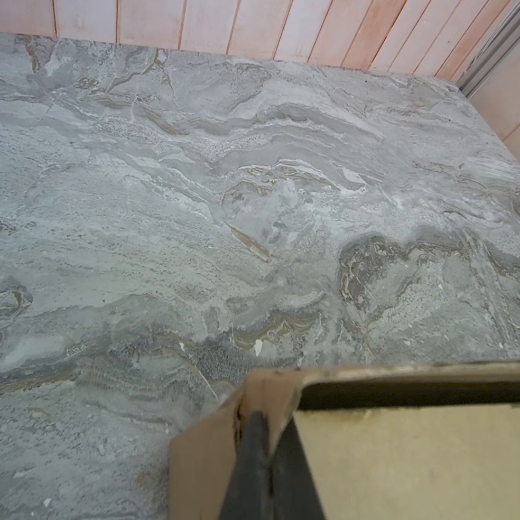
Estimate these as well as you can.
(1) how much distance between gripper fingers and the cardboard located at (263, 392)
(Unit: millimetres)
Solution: 15mm
